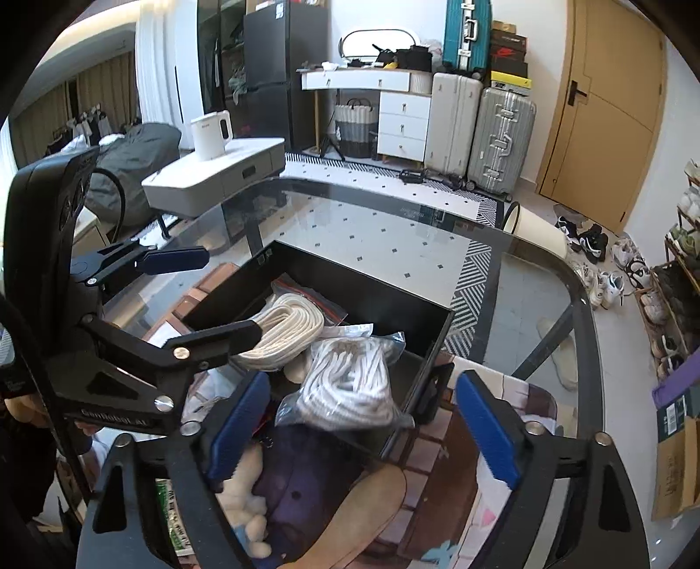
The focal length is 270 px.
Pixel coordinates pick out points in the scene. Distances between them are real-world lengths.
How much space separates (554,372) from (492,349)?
8.9 cm

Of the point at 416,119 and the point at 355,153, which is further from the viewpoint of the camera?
the point at 355,153

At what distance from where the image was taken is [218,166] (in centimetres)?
89.4

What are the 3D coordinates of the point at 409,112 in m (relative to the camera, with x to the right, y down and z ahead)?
(0.304, -1.241, 1.406)

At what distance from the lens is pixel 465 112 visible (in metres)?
1.232

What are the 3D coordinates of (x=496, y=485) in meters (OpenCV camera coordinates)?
(0.110, 0.151, 0.163)

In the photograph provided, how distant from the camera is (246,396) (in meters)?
0.083

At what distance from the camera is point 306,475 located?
0.172 meters

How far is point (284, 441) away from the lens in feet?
0.621

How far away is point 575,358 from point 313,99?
2.359 meters

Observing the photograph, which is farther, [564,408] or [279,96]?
[279,96]

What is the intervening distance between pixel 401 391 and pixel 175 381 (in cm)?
17.5

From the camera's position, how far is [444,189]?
60.23 inches

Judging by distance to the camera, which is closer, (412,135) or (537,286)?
(537,286)

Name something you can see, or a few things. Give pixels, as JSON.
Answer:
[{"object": "plush toy", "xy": [249, 516]}]

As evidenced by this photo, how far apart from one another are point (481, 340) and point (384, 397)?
20.1 centimetres

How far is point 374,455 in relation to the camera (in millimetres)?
124

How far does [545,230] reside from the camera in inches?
35.02
